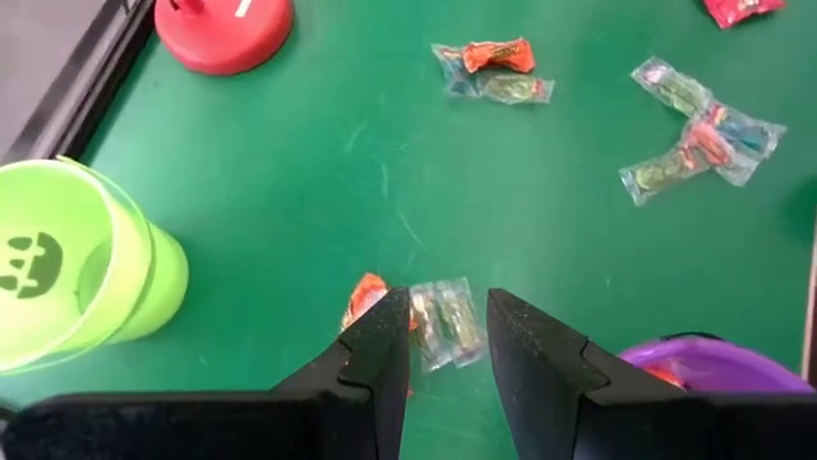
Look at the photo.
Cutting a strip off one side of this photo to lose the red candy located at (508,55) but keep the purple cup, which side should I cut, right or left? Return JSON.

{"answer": "left"}

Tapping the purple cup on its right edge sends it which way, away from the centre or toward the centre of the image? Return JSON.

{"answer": "toward the centre"}

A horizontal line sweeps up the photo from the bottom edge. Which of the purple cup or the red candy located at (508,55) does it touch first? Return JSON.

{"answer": "the purple cup"}

